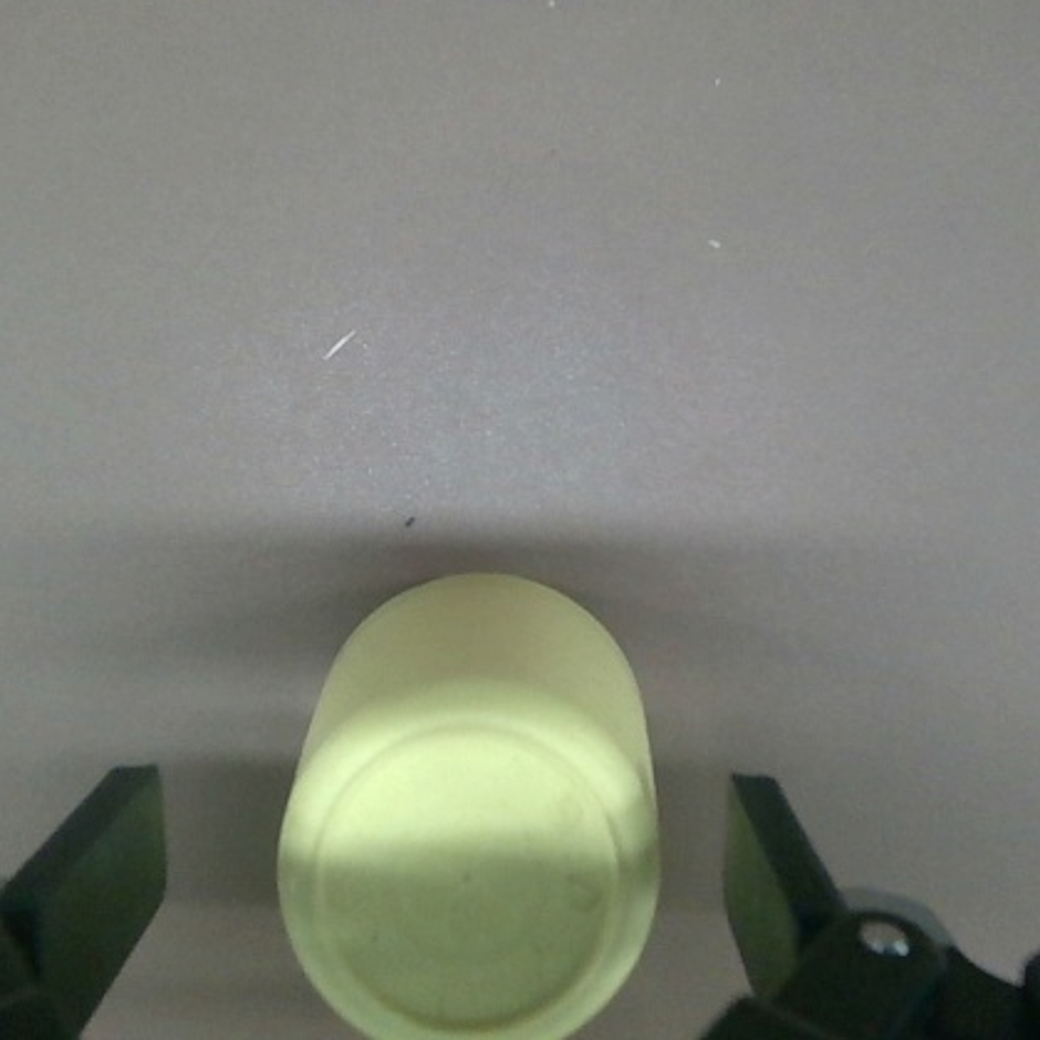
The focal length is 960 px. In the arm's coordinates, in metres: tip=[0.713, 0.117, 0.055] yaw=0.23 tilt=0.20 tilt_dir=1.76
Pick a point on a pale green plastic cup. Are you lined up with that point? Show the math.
Pale green plastic cup: pixel (469, 840)
Spot straight below the gripper: (453, 798)
Offset right in the image ≈ 0.003 m
Offset up in the image ≈ 0.001 m
Image right, in the arm's axes = (cos(yaw), sin(yaw)) = (cos(0.23), sin(0.23)) = (0.974, 0.228)
Image up, in the arm's axes = (-sin(yaw), cos(yaw)) = (-0.228, 0.974)
Move = offset right × image right + offset up × image up = 0.003 × (0.974, 0.228) + 0.001 × (-0.228, 0.974) = (0.003, 0.002) m
Target = tip + move = (0.713, 0.117) + (0.003, 0.002) = (0.716, 0.119) m
Length of the move = √(0.003² + 0.002²) = 0.004 m
Lined up (within 0.02 m)? 0.004 < 0.02, so yes
